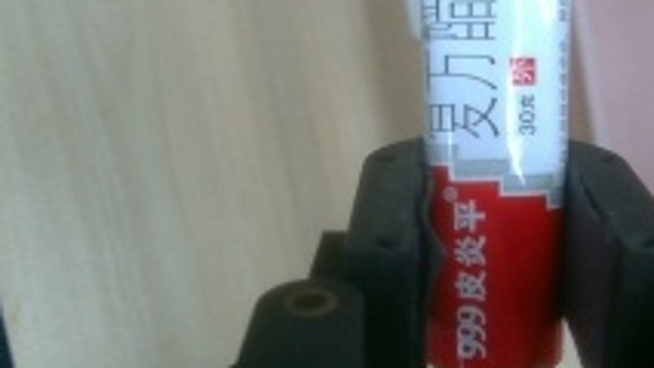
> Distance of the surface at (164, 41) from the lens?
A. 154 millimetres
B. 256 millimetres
B
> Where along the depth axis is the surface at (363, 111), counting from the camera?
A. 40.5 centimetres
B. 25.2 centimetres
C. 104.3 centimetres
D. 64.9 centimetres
B
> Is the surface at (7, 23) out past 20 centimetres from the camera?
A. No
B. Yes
B
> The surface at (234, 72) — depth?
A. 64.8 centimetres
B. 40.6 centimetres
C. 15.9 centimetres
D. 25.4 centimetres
D
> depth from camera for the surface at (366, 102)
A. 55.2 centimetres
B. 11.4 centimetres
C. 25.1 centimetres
C
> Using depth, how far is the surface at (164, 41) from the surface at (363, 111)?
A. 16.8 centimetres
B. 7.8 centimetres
B
